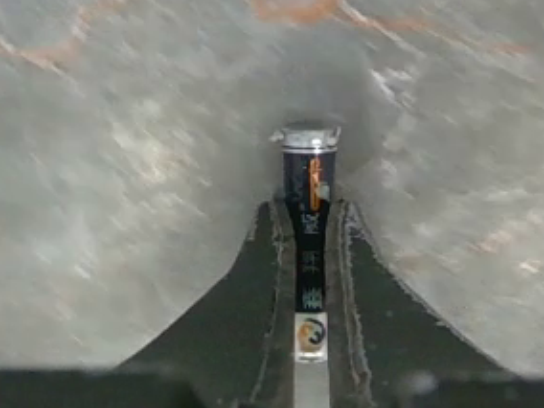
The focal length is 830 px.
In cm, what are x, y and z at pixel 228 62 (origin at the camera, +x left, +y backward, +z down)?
(0.8, -15.1, -2.6)

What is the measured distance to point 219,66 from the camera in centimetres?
15.2

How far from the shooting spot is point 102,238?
0.526 ft

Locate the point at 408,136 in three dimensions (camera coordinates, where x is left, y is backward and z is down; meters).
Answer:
(-0.025, -0.151, -0.013)

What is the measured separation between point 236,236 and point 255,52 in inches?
1.36

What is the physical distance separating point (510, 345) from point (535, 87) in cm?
4.9

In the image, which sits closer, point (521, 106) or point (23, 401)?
point (23, 401)

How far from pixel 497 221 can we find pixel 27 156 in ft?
0.29

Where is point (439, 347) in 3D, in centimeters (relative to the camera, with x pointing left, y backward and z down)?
(-1.7, -8.4, 1.4)

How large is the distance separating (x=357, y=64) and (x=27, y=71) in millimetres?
61

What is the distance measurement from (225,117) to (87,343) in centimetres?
5.2

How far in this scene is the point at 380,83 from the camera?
0.15 m

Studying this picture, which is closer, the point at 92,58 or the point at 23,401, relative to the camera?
the point at 23,401

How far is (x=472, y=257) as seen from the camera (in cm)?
15.4

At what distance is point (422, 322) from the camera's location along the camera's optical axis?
0.09 m

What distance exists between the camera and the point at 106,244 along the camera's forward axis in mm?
161

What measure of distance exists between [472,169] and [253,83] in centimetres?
4.3

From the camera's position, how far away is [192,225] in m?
0.16

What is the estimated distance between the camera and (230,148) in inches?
6.08

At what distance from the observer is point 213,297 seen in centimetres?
10.0
